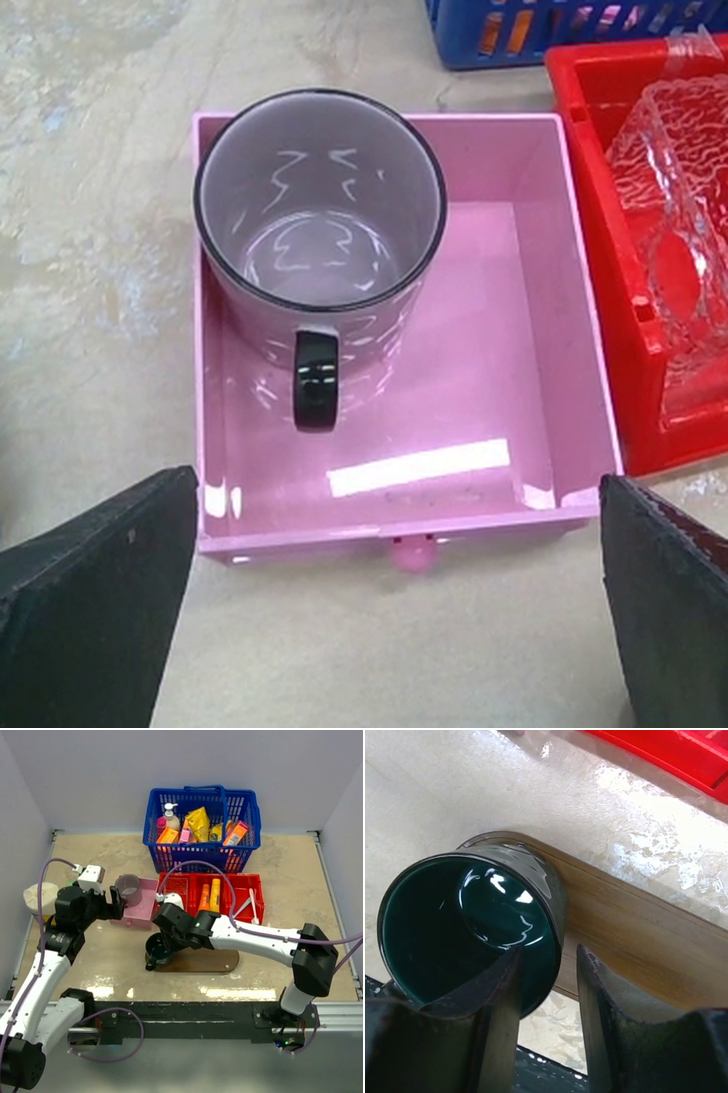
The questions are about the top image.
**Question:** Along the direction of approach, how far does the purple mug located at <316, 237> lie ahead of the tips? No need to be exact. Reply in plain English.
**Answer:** Counting only the direction the gripper points, the purple mug located at <316, 237> is ahead of the jaw tips by 0.19 m.

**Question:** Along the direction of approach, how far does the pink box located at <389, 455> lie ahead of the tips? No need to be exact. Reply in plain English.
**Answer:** Along the gripper's pointing direction, the pink box located at <389, 455> lies ahead of the fingertips by 0.11 m.

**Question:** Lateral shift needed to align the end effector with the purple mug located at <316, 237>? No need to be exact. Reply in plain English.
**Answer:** Measured left/right from the fingertips, the purple mug located at <316, 237> sits 0.04 m to the left.

